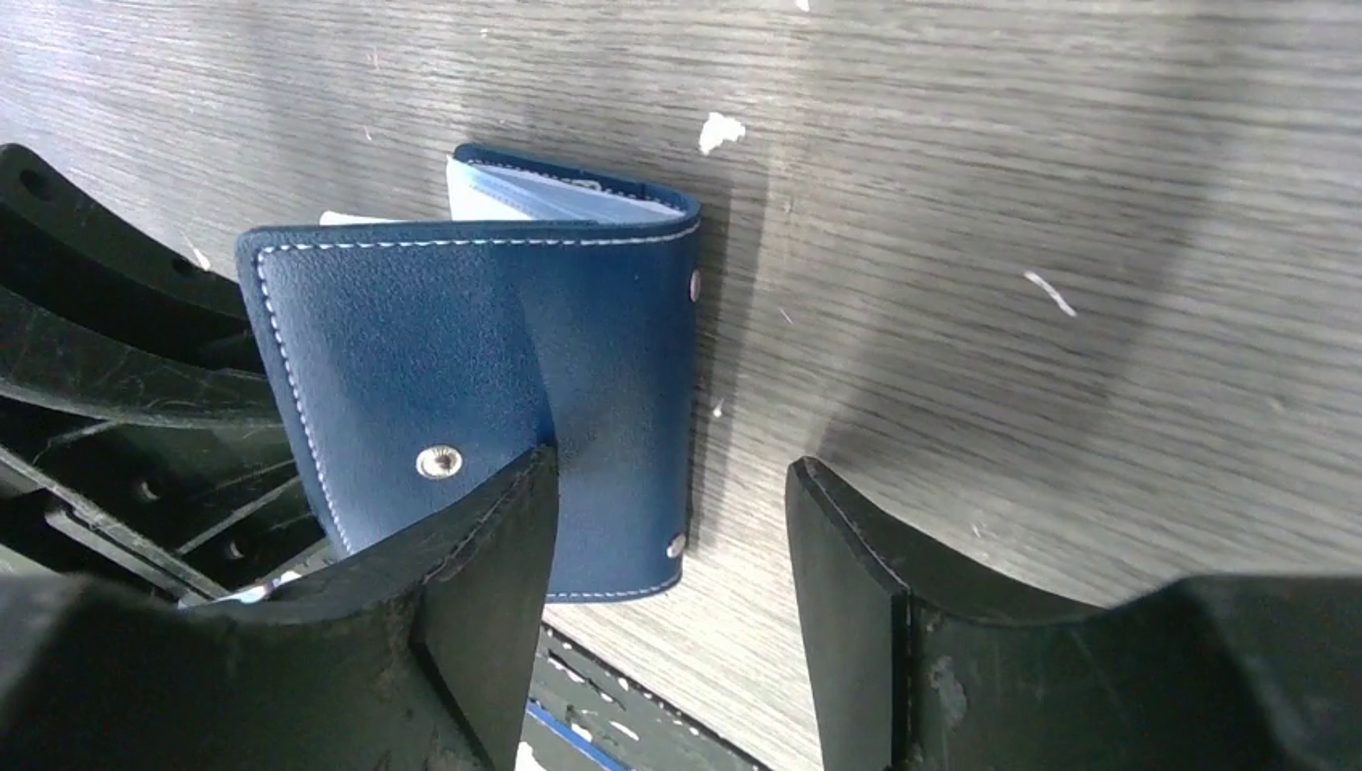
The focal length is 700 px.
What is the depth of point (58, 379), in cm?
13.6
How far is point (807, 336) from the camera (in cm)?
14.1
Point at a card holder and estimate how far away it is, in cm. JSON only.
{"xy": [484, 338], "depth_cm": 12.9}
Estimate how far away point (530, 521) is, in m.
0.120
